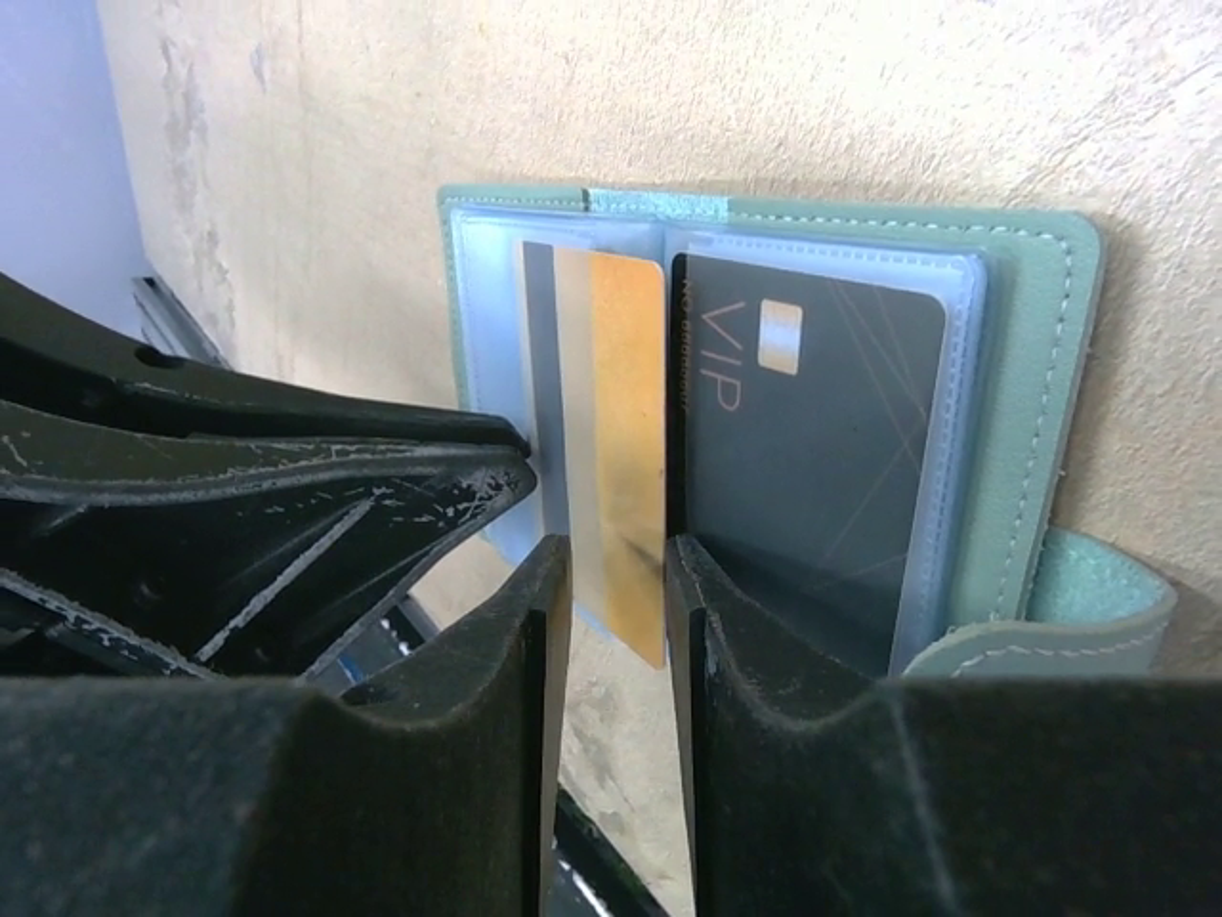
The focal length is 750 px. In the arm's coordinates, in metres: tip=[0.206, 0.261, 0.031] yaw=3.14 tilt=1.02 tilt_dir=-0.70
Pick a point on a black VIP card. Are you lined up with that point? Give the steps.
Black VIP card: at (804, 383)
Going straight down, the gripper lands at: (644, 539)
Gap right in the picture ~ 0.036 m
Gap up in the picture ~ 0.038 m
Picture right, in the arm's axes = (cos(yaw), sin(yaw)) = (cos(3.14), sin(3.14)) = (-1.000, 0.002)
Picture up, in the arm's axes = (-sin(yaw), cos(yaw)) = (-0.002, -1.000)
Move = gap right * picture right + gap up * picture up = 0.036 * (-1.000, 0.002) + 0.038 * (-0.002, -1.000) = (-0.036, -0.038) m
Goal = tip + move = (0.206, 0.261) + (-0.036, -0.038) = (0.170, 0.223) m
Length of the move = sqrt((-0.036)**2 + (-0.038)**2) = 0.052 m
Lined up (within 0.02 m)? 0.052 >= 0.02, so no
